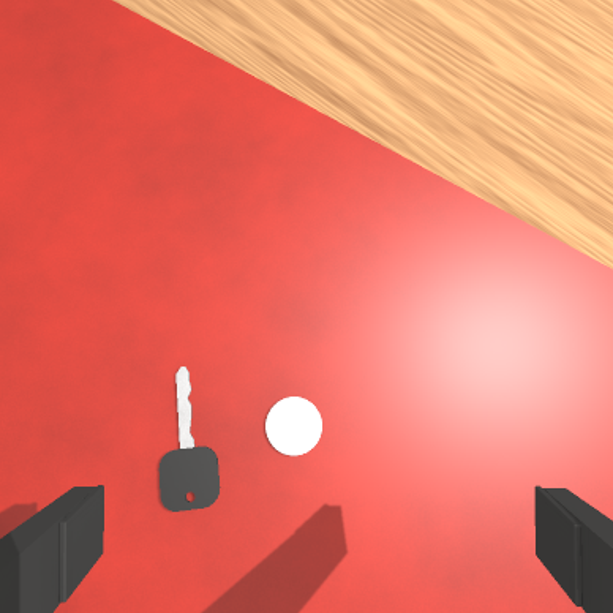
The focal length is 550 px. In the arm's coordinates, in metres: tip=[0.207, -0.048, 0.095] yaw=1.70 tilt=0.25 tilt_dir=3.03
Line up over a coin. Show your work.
Coin: pixel (294, 425)
Going straight down, the gripper lands at: (303, 478)
Error right in the picture ≈ -0.004 m
Error up in the picture ≈ 0.021 m
Picture right, in the arm's axes = (cos(yaw), sin(yaw)) = (cos(1.70), sin(1.70)) = (-0.129, 0.992)
Picture up, in the arm's axes = (-sin(yaw), cos(yaw)) = (-0.992, -0.129)
Move = error right · picture right + error up · picture up = -0.004 · (-0.129, 0.992) + 0.021 · (-0.992, -0.129) = (-0.020, -0.007) m
Goal = tip + move = (0.207, -0.048) + (-0.020, -0.007) = (0.187, -0.055) m
Length of the move = √((-0.020)² + (-0.007)²) = 0.021 m
Lined up before moving (within 0.02 m)? 0.021 ≥ 0.02, so no
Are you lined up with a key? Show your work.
Key: pixel (188, 462)
Going straight down, the gripper lands at: (303, 478)
Error right in the picture ≈ -0.049 m
Error up in the picture ≈ 0.006 m
Picture right, in the arm's axes = (cos(yaw), sin(yaw)) = (cos(1.70), sin(1.70)) = (-0.129, 0.992)
Picture up, in the arm's axes = (-sin(yaw), cos(yaw)) = (-0.992, -0.129)
Move = error right · picture right + error up · picture up = -0.049 · (-0.129, 0.992) + 0.006 · (-0.992, -0.129) = (0.000, -0.049) m
Goal = tip + move = (0.207, -0.048) + (0.000, -0.049) = (0.207, -0.097) m
Length of the move = √(0.000² + (-0.049)²) = 0.049 m
Lined up (within 0.02 m)? 0.049 ≥ 0.02, so no
